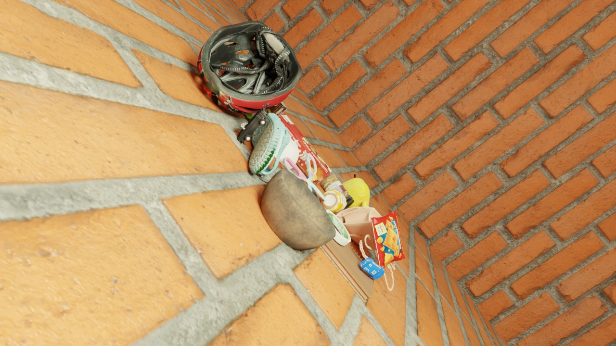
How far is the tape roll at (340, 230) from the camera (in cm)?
103.5
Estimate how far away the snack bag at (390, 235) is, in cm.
110.9
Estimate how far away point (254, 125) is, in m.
0.963
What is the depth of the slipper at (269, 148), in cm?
97.5
